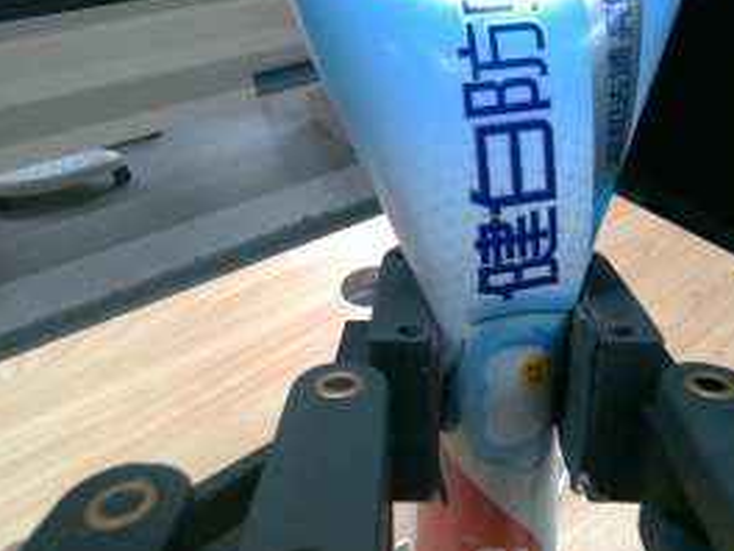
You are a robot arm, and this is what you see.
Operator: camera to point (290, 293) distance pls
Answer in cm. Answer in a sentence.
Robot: The estimated depth of point (290, 293) from the camera is 47.7 cm.
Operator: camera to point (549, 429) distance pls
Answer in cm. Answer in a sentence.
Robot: The estimated depth of point (549, 429) from the camera is 9.2 cm.
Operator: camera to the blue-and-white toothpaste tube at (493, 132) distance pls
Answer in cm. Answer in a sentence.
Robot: The estimated depth of the blue-and-white toothpaste tube at (493, 132) from the camera is 7.2 cm.
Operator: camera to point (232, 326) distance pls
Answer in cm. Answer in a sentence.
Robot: The estimated depth of point (232, 326) from the camera is 45.2 cm.
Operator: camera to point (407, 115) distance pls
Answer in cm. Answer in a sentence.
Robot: The estimated depth of point (407, 115) from the camera is 7.3 cm.
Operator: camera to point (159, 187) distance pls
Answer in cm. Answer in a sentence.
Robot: The estimated depth of point (159, 187) from the camera is 202.9 cm.
